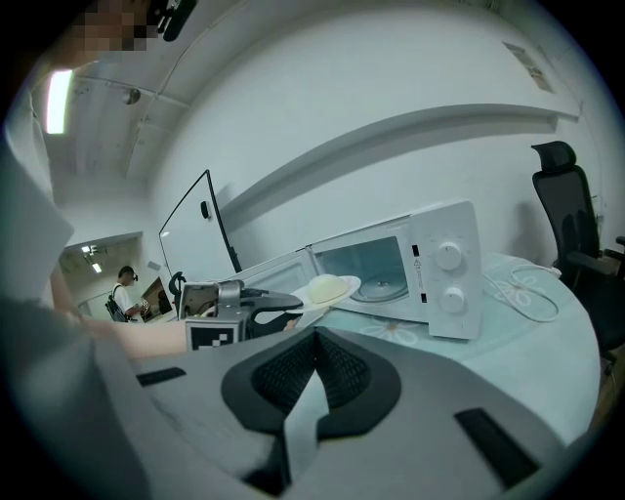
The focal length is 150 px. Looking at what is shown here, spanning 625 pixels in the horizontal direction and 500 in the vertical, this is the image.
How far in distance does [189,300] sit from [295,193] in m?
0.904

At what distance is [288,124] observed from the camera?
73.8cm

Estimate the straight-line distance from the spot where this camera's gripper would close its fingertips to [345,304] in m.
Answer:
0.387

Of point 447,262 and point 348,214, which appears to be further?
point 348,214

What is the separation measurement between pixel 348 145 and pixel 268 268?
84.8cm

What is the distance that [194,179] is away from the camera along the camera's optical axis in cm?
106.8

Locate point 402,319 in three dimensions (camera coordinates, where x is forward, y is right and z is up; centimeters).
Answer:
(32.7, 22.9, -18.0)

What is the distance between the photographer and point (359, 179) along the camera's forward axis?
2.696ft

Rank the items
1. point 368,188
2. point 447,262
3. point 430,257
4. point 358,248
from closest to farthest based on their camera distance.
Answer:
point 447,262
point 430,257
point 358,248
point 368,188

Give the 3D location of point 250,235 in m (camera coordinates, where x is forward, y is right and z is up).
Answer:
(1.138, -0.514, 0.117)

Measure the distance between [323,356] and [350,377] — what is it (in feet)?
0.090

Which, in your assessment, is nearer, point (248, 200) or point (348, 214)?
point (348, 214)

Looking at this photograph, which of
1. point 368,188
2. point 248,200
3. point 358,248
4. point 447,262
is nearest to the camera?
point 447,262

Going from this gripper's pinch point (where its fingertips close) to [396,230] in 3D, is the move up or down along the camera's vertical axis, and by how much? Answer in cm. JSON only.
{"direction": "up", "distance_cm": 9.1}

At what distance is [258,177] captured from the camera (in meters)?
0.860

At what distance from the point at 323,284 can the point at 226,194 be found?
1.079m

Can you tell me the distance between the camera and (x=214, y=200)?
833mm

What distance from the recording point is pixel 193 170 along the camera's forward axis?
1059 mm

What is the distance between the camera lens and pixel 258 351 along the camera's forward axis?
0.068 m

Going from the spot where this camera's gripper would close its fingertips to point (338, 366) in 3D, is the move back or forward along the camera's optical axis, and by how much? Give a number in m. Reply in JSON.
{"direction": "back", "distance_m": 0.034}

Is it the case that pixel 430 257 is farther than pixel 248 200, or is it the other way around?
pixel 248 200

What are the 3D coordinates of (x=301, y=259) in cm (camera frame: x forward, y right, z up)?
(47.4, -4.1, -2.9)

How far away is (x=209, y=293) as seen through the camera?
0.200 m

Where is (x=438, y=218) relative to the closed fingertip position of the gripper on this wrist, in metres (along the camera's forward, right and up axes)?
(0.068, 0.189, 0.100)

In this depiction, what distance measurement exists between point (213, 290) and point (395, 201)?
931 millimetres

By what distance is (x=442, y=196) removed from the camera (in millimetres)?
680

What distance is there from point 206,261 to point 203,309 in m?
0.983
